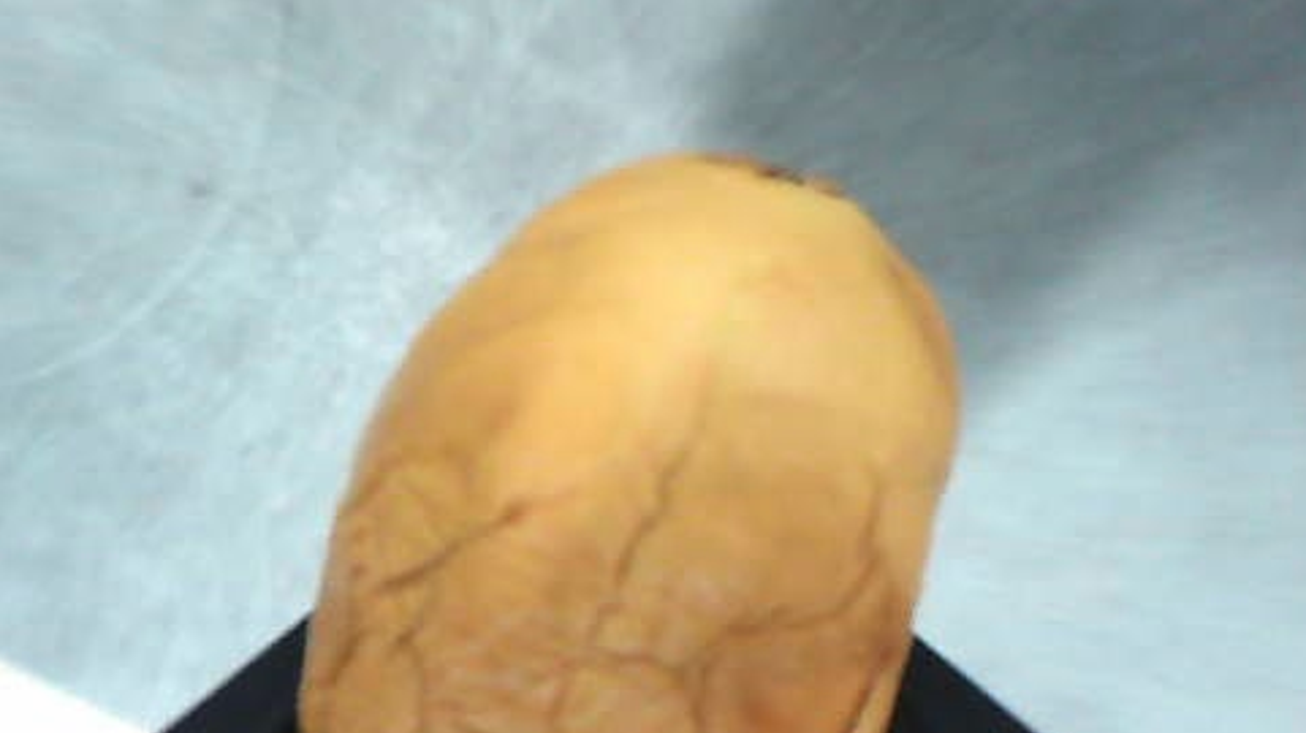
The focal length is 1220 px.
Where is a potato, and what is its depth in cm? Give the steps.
Position in the image: (636, 590)
Edge pixels: (332, 536), (905, 657)
Size in pixels = sqrt((905 - 332)^2 + (657 - 536)^2) = 586 px
Actual size ≈ 4.5 cm
Depth = focal length * actual size / size in pixels = 1220 * 4.5 / 586 = 9.4 cm
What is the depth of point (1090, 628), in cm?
19.9
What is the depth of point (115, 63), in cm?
18.5
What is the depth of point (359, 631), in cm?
9.1
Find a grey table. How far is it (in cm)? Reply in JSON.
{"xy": [96, 99], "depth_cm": 18.8}
